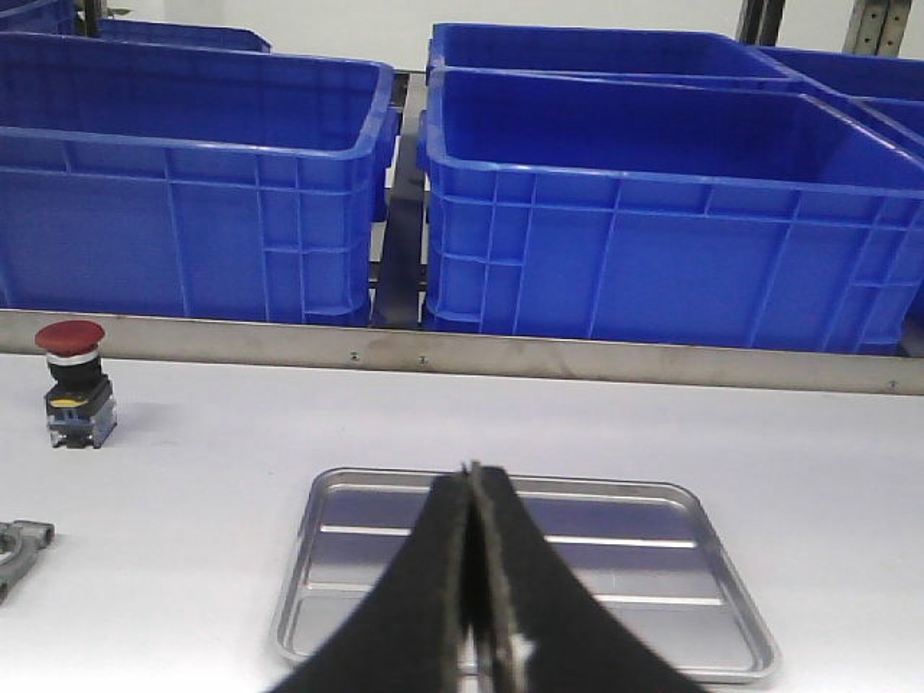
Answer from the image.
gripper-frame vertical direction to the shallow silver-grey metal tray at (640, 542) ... down
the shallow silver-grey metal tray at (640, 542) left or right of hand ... right
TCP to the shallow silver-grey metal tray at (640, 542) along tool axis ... 0.250 metres
